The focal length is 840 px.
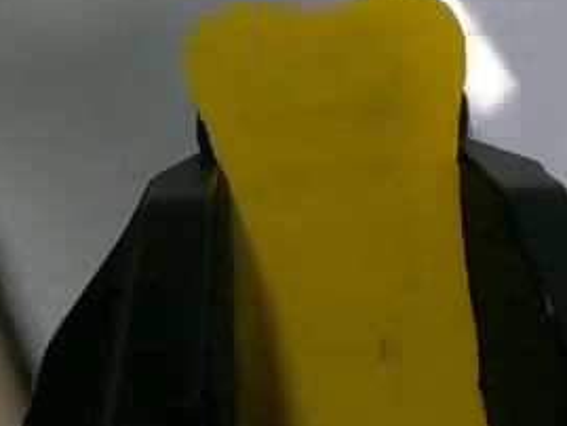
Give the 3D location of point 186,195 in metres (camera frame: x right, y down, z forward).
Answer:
(-0.010, -0.002, 0.083)

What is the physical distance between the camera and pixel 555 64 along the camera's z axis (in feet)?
0.374

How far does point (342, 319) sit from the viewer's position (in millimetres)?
85

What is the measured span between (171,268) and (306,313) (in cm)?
1.8

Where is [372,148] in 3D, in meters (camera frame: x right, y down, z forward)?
(0.010, -0.007, 0.090)

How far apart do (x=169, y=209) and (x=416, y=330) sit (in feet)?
0.090

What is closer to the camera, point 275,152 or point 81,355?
point 81,355

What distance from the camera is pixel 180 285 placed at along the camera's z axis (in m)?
0.071

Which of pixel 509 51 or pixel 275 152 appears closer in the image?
pixel 275 152

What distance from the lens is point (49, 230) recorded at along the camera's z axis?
0.124 m

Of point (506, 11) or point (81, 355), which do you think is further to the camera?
point (506, 11)

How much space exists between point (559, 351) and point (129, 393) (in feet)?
0.109

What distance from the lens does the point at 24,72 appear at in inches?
5.11

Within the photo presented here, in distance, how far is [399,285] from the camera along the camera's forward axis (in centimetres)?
8.6

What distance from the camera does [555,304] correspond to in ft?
0.227

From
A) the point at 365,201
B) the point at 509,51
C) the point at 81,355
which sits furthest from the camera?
the point at 509,51

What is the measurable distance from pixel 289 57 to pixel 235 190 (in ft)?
0.055

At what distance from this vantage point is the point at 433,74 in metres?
0.093

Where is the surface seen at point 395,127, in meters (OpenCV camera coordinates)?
(0.012, -0.009, 0.091)

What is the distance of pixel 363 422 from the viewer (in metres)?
0.084

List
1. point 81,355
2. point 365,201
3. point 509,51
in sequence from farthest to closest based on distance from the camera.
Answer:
point 509,51 → point 365,201 → point 81,355

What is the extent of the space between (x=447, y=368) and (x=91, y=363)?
0.118 ft
